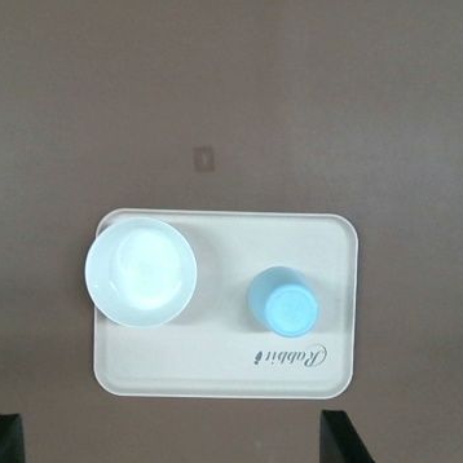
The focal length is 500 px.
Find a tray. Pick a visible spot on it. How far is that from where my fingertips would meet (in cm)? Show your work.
Where the fingertips would meet: pixel (174, 421), depth ≈ 16.4 cm
Tray: pixel (211, 352), depth ≈ 59.6 cm
Forward = object depth - fingertip depth = 59.6 - 16.4 = 43.2 cm
Right of the fingertips ≈ 1.7 cm
Down from the fingertips ≈ 8.1 cm
Total distance = sqrt(forward^2 + right^2 + down^2) = sqrt(43.2^2 + 1.7^2 + 8.1^2) = 44.0 cm
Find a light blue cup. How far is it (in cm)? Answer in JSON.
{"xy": [283, 304], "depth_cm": 51.2}
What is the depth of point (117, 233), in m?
0.549
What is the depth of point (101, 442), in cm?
59.8
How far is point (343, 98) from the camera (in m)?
0.589
